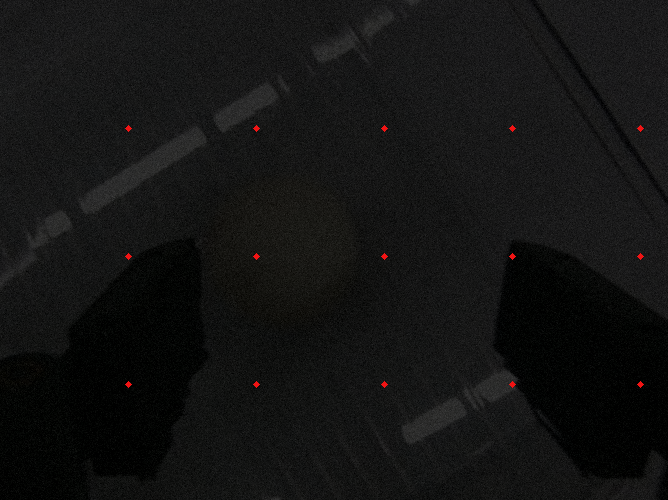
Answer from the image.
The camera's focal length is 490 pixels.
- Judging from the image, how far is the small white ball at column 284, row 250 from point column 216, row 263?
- about 0.8 inches
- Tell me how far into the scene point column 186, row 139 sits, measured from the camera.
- about 6.2 inches
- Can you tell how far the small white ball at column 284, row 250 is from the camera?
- about 5.4 inches
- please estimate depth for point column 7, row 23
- about 6.3 inches
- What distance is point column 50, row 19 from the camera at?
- about 6.3 inches
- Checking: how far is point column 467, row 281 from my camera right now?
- about 6.2 inches
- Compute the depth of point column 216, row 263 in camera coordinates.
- about 5.5 inches
